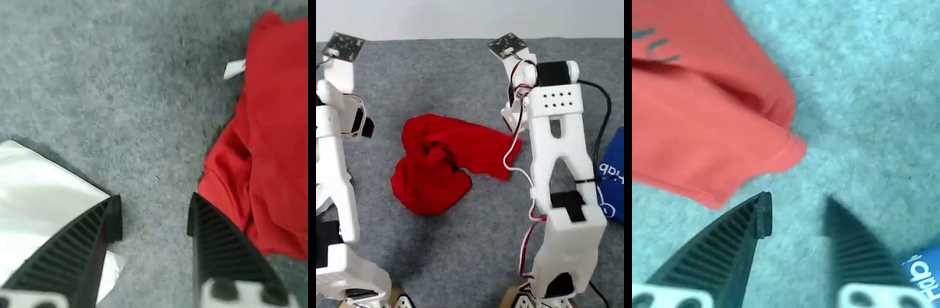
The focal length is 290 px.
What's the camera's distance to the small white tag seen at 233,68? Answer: 238 mm.
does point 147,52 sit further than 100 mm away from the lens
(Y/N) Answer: Y.
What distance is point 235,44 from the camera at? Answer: 239 mm.
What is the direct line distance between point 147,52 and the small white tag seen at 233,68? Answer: 72 mm.
